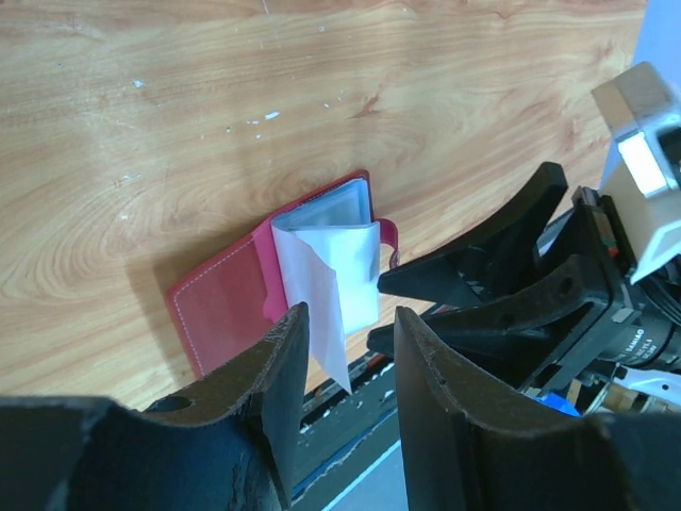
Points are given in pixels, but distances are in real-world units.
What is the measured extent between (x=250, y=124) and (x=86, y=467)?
22.4 centimetres

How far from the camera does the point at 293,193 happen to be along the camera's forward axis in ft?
0.898

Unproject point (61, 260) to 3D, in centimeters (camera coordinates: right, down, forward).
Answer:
(-11.9, 0.2, 19.8)

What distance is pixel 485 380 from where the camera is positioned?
8.7 cm

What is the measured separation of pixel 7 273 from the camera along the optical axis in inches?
7.32

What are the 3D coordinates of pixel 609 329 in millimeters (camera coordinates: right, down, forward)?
(113, 31, 189)

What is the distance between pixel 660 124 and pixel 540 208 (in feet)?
0.242

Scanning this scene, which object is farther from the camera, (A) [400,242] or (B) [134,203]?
(A) [400,242]

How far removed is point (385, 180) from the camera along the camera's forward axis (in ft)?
1.081

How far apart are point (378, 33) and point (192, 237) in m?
0.163

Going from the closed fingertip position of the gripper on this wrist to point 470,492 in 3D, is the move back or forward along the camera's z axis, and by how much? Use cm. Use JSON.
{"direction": "back", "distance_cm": 9.3}

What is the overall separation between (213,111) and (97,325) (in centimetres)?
11.5

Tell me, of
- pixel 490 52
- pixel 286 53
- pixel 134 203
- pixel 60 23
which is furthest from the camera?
pixel 490 52

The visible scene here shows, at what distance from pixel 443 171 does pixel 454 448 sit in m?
0.336

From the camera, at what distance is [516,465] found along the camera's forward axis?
0.046 m

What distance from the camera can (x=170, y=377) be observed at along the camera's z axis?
0.259 metres

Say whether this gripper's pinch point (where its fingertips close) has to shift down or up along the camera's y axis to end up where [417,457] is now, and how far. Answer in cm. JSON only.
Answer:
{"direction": "down", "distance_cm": 2.2}

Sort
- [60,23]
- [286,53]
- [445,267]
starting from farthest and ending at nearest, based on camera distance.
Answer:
[445,267] → [286,53] → [60,23]

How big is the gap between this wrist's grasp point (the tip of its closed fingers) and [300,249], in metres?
0.101

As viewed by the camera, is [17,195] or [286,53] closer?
[17,195]

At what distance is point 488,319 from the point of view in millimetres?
211

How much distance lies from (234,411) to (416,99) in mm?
295

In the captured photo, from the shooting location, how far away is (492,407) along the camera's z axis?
0.072 m

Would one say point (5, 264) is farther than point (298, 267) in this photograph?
No

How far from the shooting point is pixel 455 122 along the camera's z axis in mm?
364

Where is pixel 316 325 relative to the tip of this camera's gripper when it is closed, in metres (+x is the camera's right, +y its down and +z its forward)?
(-0.017, 0.021, 0.114)

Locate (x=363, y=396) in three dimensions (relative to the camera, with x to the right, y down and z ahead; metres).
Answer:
(0.021, 0.128, 0.416)
